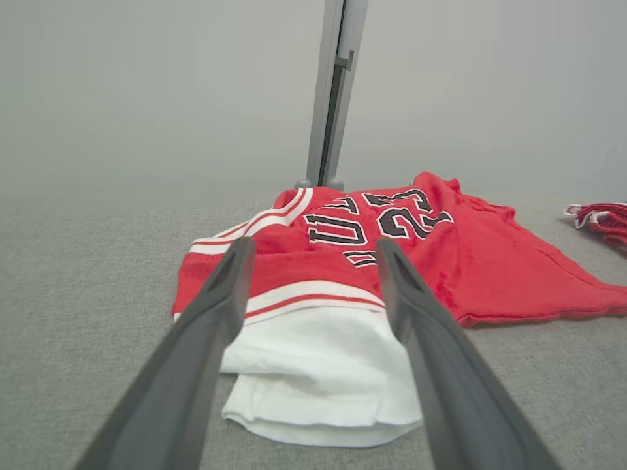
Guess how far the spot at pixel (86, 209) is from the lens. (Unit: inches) 13.0 inches
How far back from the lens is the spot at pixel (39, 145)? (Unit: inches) 21.9 inches
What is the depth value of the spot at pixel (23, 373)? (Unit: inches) 7.1 inches
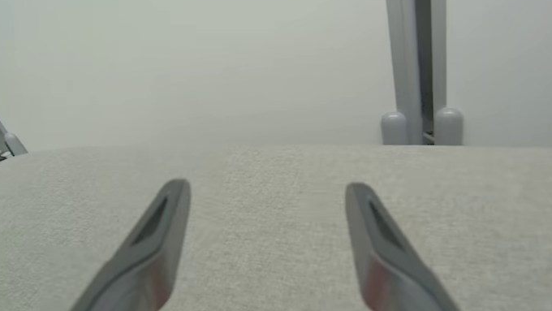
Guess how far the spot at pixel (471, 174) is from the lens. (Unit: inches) 11.3 inches
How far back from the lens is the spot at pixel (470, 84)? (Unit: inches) 22.2 inches
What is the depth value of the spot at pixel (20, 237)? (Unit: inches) 13.8 inches
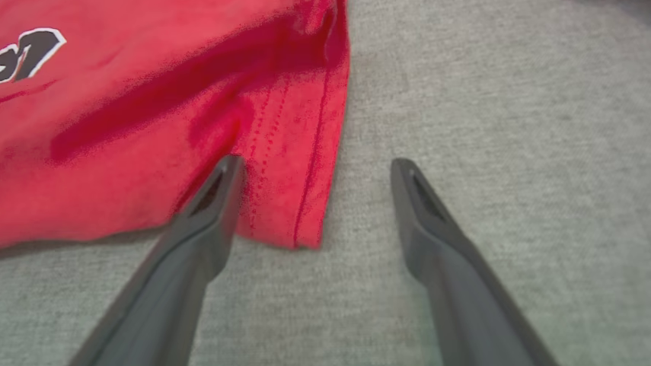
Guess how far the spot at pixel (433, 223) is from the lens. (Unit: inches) 3.3 inches
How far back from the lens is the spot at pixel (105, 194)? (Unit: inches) 4.4 inches
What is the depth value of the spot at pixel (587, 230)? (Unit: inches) 3.8 inches
